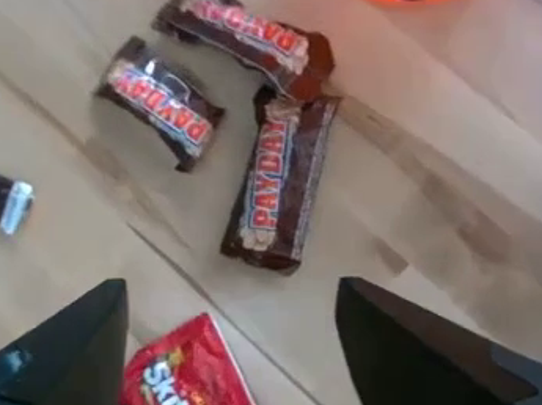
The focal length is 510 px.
If the image is rotated 180 degrees, which side of the red packet located at (187, 401) does the reddish-brown candy bar located at (271, 214) end up on: left or right?
A) right
B) left
B

In pixel coordinates with the origin at the top-left and y increasing downward, which has the smaller y value: the brown candy bar located at (205, 16) or the red packet located at (187, 401)?
A) the brown candy bar
B) the red packet
A

